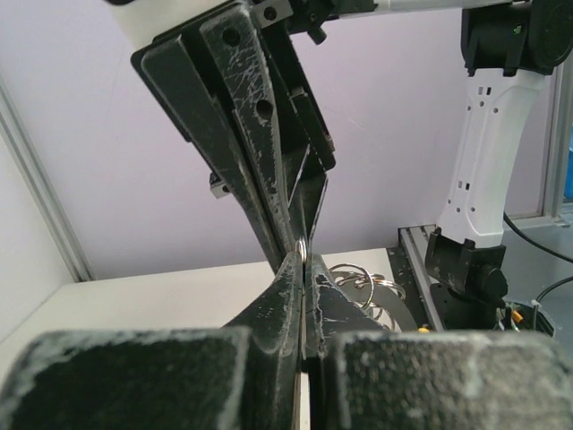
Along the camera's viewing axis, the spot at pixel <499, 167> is 16 in out.
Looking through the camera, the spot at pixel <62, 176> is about 32 in away.
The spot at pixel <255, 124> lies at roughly 7 in from the camera.
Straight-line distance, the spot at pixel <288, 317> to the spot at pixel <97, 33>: 31 in.
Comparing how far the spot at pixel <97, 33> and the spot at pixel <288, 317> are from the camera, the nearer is the spot at pixel <288, 317>.
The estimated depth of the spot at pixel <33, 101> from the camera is 30 in.
